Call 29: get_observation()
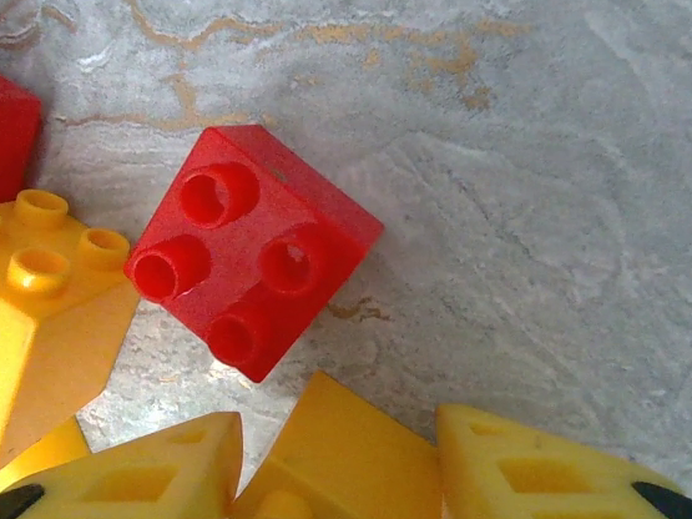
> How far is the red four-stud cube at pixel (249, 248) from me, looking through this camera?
0.077 m
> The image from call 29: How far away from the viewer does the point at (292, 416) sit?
0.087 m
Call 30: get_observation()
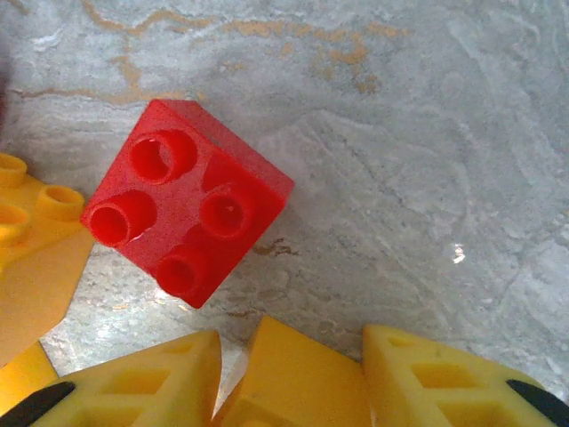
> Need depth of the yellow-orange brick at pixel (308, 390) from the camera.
0.076 m
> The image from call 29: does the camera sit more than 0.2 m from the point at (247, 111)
No
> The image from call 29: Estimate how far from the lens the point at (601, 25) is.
0.074 m
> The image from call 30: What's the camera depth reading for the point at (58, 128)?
0.086 m
